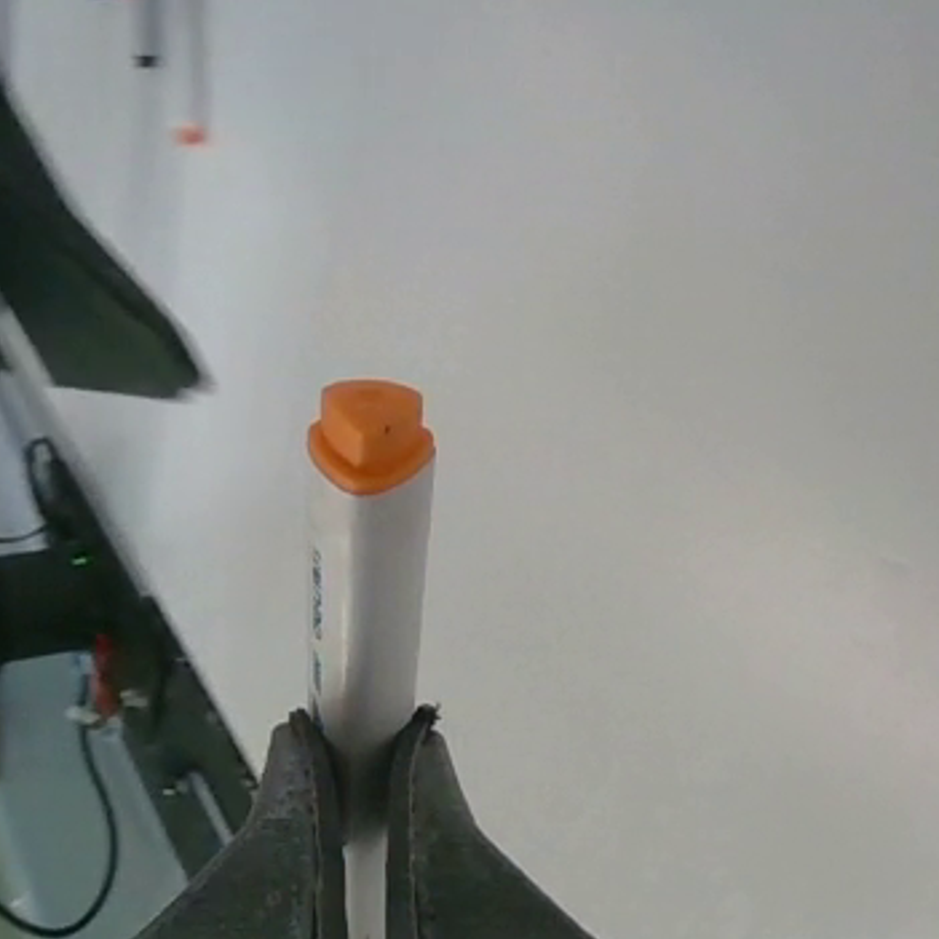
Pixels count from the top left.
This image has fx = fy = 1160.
The orange cap at pixel 370,437 is approximately 1.2 cm in width.
The orange cap at pixel 370,437 is at a depth of 11.3 cm.
